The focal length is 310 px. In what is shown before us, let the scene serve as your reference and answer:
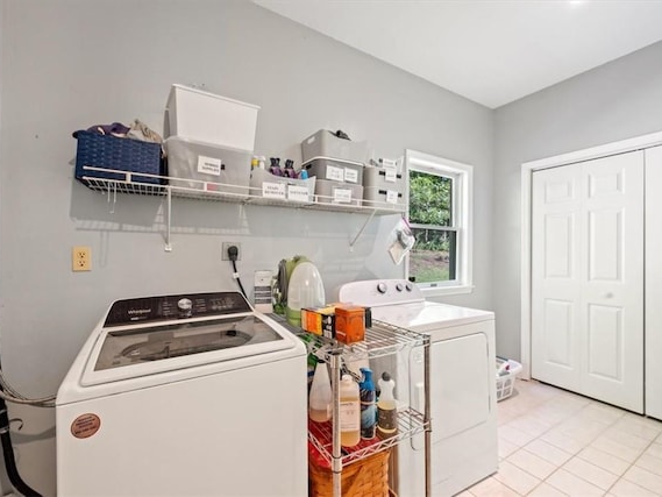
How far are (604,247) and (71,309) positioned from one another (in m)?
3.76

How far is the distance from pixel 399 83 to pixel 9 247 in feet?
8.86

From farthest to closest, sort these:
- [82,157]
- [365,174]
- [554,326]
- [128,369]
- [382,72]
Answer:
1. [554,326]
2. [382,72]
3. [365,174]
4. [82,157]
5. [128,369]

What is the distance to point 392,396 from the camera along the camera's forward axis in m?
1.36

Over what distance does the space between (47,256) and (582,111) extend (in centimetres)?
395

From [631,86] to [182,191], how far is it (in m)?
3.40

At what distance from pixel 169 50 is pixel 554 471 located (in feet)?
10.6

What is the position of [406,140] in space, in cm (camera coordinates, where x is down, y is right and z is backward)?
(-90, 62, -259)

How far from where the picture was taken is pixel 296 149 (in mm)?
1986

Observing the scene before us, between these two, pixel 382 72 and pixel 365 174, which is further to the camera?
pixel 382 72

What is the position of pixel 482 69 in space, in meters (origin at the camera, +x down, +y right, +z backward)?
(-1.51, 1.27, -2.65)

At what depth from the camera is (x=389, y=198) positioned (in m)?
2.02

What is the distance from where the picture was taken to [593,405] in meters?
2.66

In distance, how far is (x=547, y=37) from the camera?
7.58 ft

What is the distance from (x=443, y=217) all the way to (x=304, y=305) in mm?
2153

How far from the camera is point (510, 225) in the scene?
324cm

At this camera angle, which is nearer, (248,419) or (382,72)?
(248,419)

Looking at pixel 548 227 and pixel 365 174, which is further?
pixel 548 227

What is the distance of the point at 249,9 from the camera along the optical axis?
184 cm

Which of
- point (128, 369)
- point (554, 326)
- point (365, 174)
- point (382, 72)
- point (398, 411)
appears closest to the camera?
point (128, 369)

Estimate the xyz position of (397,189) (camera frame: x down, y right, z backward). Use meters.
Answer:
(-0.40, 0.44, -2.08)

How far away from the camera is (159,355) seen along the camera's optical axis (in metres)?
0.90

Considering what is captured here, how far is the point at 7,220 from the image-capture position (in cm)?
125
